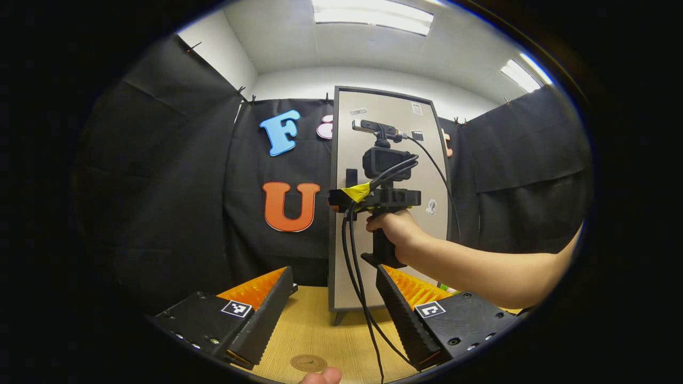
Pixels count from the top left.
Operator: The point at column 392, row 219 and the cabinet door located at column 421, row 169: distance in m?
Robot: 0.305
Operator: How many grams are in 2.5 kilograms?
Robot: There are 2,500 grams in 2.5 kilograms.
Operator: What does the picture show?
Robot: A fisheye view past two gripper jaws shows a hand holding a black device with cables in front of a pale panel and black curtains.
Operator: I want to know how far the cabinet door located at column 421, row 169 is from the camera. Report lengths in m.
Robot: 0.476
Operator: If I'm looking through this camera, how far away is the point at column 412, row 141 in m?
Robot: 0.490
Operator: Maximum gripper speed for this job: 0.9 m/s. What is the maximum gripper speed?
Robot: 0.9 m/s
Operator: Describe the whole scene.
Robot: A wide fisheye view shows two black and orange gripper jaws over a light wooden surface. Beyond them, an arm holds up a black handheld device with cables in front of a pale cabinet-like panel. Black curtains with colourful letters hang behind it, under a white ceiling with bright lights.
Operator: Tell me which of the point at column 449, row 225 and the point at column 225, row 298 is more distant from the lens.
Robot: point at column 449, row 225
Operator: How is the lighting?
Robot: The scene is lit well enough to see clearly, with bright ceiling lights overhead.
